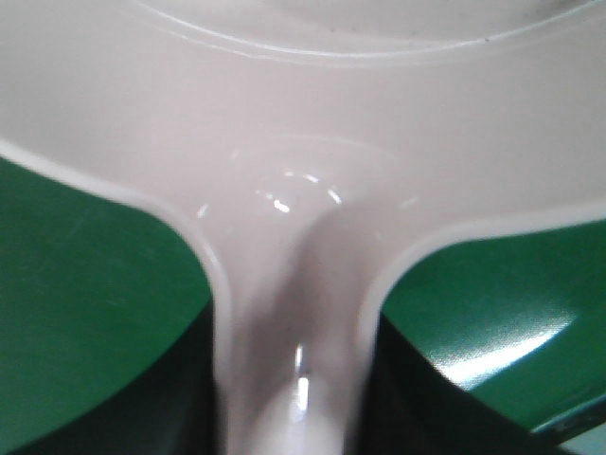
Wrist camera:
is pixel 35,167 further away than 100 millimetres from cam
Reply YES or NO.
YES.
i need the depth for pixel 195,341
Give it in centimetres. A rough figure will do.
9 centimetres.
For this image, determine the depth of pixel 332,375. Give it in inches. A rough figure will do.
3 inches.
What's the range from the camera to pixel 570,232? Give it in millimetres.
164 millimetres.
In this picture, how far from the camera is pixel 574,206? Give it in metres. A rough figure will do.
0.14 metres.
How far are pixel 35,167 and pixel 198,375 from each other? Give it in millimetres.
110 millimetres.
